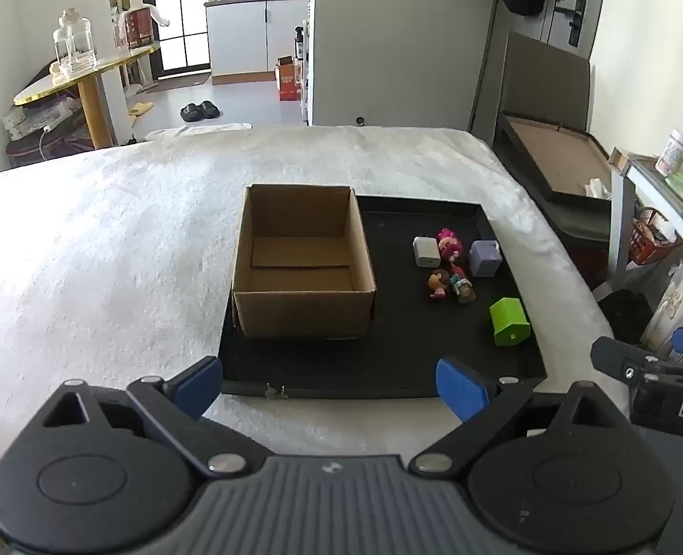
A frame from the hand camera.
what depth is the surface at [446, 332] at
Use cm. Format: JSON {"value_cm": 44.9}
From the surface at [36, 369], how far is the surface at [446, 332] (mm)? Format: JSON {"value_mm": 584}
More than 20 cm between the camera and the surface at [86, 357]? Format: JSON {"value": true}
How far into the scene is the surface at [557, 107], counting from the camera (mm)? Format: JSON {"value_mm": 885}
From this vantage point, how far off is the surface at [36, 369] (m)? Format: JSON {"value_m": 0.350}
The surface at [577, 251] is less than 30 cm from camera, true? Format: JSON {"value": false}
